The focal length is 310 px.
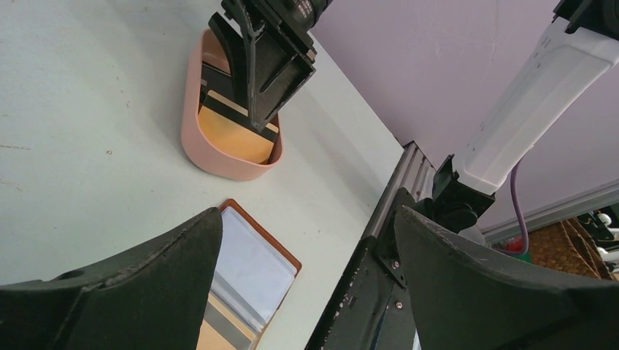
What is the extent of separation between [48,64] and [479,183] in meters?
0.463

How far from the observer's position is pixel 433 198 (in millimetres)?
436

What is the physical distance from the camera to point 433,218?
17.20 inches

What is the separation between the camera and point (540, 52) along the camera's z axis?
1.022 feet

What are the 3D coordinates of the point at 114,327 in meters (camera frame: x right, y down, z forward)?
(-0.043, 0.033, 0.068)

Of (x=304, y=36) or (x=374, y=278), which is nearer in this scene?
(x=304, y=36)

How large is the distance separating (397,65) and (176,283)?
69.6 centimetres

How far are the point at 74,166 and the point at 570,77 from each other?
445mm

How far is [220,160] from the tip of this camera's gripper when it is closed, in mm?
172

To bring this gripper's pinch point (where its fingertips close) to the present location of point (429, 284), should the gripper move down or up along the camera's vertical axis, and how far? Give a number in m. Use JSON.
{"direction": "down", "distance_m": 0.019}

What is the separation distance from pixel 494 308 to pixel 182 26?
17.75 inches

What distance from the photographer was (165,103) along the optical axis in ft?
1.065

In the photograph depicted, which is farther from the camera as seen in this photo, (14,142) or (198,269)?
(14,142)

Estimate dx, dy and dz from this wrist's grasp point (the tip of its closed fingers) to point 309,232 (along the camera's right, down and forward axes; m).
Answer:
(-0.001, 0.049, 0.225)

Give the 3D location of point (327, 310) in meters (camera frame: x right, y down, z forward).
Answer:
(0.018, 0.146, 0.338)

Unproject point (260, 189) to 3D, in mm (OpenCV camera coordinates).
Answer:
(-57, 15, 355)

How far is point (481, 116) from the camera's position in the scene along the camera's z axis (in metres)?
0.670

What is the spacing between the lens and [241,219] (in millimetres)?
305

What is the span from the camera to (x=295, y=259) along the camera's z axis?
0.331 metres

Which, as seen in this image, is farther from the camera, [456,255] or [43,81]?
[43,81]

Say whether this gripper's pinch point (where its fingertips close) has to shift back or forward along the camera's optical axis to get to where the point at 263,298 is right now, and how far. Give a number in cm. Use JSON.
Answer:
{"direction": "forward", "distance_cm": 13.1}

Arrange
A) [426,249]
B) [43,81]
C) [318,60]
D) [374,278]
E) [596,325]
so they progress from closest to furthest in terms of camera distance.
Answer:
[596,325] < [426,249] < [43,81] < [374,278] < [318,60]

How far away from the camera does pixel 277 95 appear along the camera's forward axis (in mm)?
300

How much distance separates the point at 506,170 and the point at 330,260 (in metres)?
0.236

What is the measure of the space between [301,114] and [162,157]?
0.809 feet

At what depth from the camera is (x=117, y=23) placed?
33.4 centimetres

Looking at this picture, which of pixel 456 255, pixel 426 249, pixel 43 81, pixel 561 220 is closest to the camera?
pixel 456 255
